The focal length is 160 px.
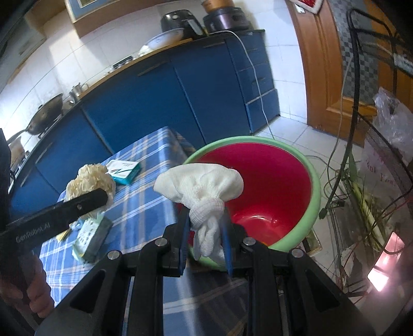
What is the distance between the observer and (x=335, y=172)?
2.264 feet

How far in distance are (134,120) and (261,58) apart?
96.5 cm

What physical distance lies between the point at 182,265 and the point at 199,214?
0.04m

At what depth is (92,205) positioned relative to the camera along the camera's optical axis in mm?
121

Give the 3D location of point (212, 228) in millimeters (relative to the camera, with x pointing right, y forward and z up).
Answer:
(5, 99, -38)

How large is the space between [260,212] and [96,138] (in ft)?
2.37

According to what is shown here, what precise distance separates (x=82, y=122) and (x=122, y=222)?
58.2cm

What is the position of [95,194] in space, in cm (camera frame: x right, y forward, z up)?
(-10.7, 12.7, -2.3)

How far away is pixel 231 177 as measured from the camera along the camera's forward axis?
0.12 metres

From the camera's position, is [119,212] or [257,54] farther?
[257,54]

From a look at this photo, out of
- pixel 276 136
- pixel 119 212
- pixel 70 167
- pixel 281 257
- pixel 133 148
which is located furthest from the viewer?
pixel 276 136

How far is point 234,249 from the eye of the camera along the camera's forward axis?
7.1 cm

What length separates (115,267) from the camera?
0.179ft

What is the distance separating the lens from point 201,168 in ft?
0.43

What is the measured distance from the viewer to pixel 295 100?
101.7 cm

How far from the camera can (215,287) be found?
0.612 ft

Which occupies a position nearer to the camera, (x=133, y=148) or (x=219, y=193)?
(x=219, y=193)

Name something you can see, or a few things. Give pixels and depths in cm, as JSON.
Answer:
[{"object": "green packet", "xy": [93, 238], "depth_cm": 18.9}, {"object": "basin", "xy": [270, 186], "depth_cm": 34.2}, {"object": "paper ball", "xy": [90, 180], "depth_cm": 13.1}]
